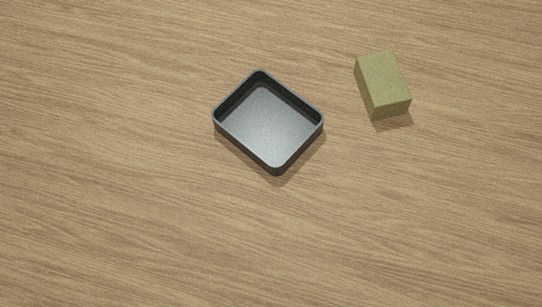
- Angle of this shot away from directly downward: 25°
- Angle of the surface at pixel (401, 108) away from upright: 0°
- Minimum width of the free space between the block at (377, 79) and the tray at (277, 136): 5.2 cm
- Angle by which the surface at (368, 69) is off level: 0°
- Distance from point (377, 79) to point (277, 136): 12.3 cm
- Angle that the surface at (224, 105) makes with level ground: 89°
